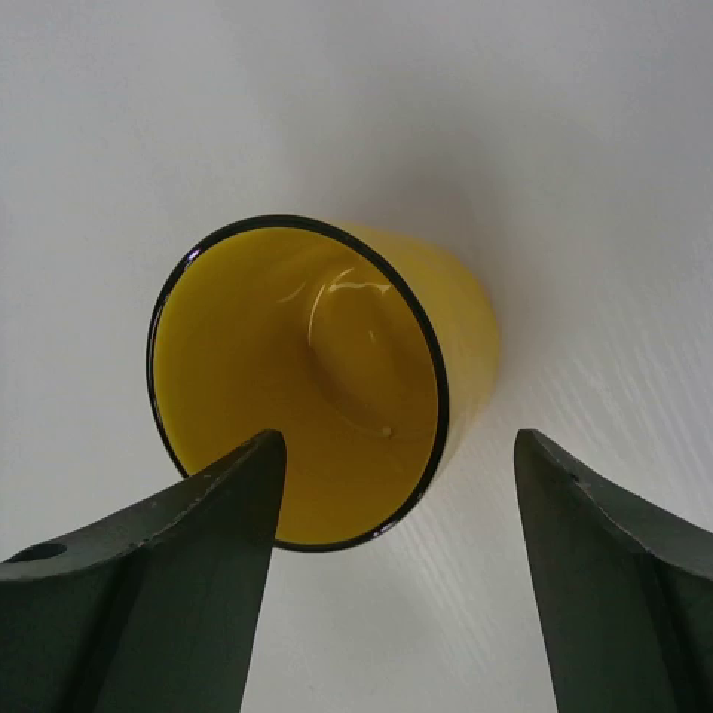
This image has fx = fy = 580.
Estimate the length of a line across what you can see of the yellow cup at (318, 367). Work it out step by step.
Physical size ≈ 8.7 cm
Edge pixels: (174, 269), (447, 456)
Size in pixels = √((447 - 174)² + (456 - 269)²) = 331 px
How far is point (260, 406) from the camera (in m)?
0.193
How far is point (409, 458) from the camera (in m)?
0.212
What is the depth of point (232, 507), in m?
0.104
